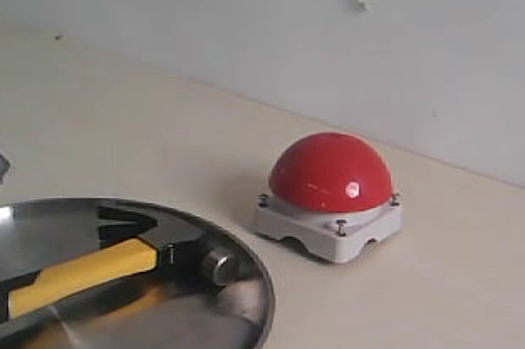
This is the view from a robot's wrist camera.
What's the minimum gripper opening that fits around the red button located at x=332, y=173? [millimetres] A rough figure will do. 85
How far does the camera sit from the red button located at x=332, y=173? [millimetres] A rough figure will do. 583
